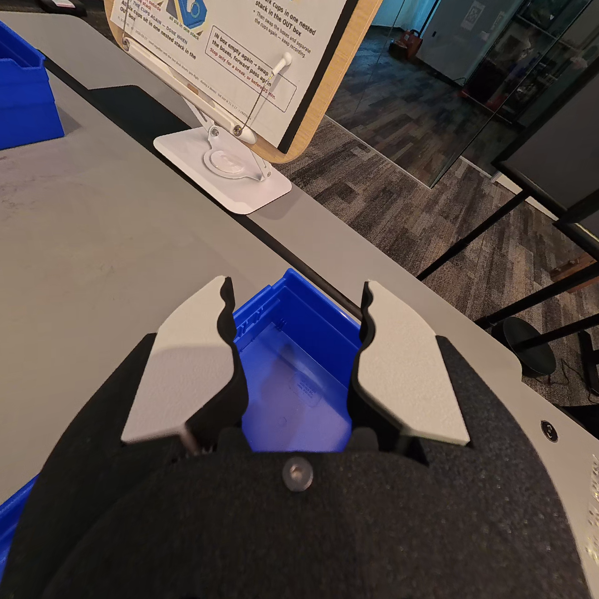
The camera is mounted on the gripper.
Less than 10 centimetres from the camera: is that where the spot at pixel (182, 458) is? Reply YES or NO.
YES.

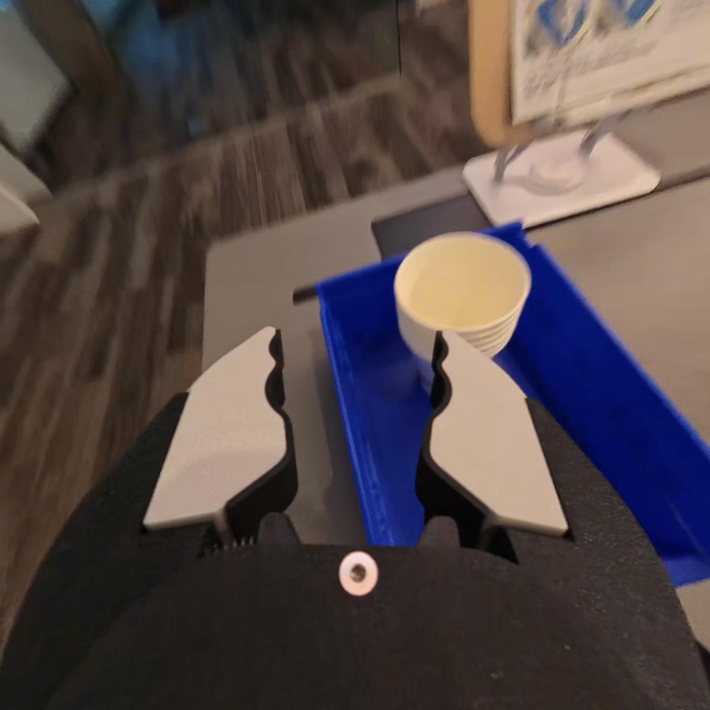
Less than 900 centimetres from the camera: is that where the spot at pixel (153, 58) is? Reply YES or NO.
YES.

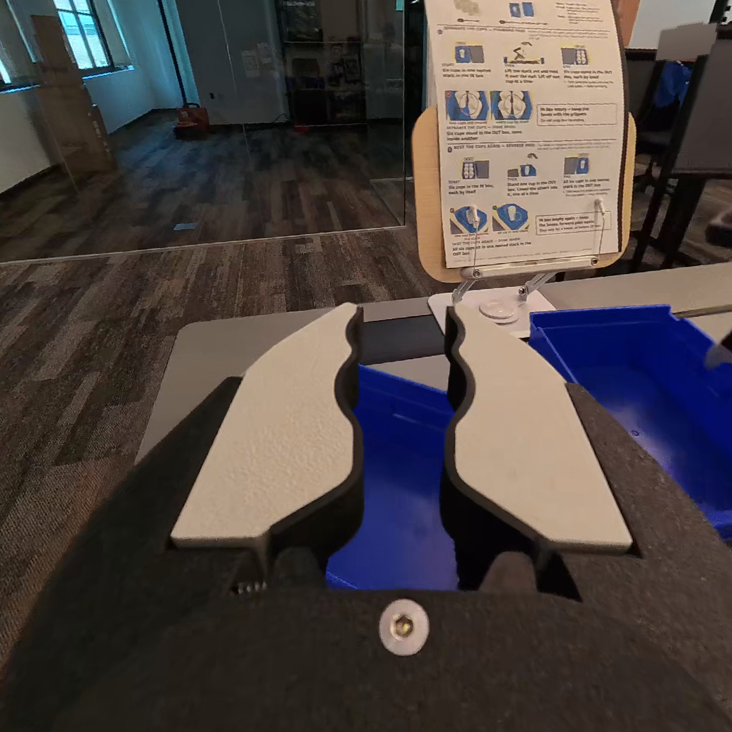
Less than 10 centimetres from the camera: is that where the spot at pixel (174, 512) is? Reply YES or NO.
YES.

